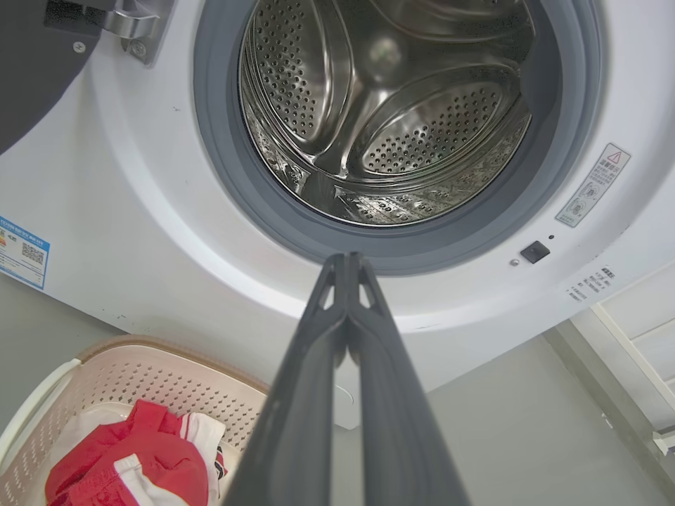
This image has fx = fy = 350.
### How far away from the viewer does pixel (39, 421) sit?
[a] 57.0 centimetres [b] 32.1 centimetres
b

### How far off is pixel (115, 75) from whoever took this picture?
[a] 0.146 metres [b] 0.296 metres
b

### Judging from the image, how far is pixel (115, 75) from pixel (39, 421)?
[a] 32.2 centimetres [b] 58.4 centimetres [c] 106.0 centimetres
a

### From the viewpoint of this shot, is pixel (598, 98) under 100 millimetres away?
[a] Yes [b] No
b

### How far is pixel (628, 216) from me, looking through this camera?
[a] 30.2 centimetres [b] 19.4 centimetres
a

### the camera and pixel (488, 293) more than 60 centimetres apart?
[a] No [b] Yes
a

